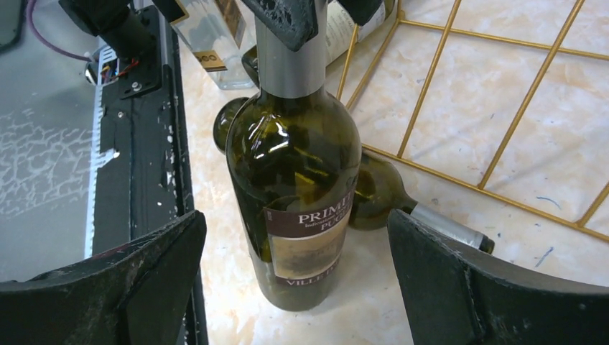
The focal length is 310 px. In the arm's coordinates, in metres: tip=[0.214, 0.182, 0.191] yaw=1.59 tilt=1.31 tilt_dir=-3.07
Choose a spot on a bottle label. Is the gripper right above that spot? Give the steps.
Bottle label: at (307, 233)
Spot straight below the gripper: (306, 230)
Offset right in the image ≈ -0.001 m
Offset up in the image ≈ 0.001 m
Image right, in the arm's axes = (cos(yaw), sin(yaw)) = (cos(1.59), sin(1.59)) = (-0.019, 1.000)
Image up, in the arm's axes = (-sin(yaw), cos(yaw)) = (-1.000, -0.019)
Move = offset right × image right + offset up × image up = -0.001 × (-0.019, 1.000) + 0.001 × (-1.000, -0.019) = (-0.001, -0.001) m
Goal = tip + move = (0.214, 0.182) + (-0.001, -0.001) = (0.213, 0.181) m
Length of the move = √((-0.001)² + (-0.001)²) = 0.001 m
Lined up (within 0.02 m)? 0.001 < 0.02, so yes
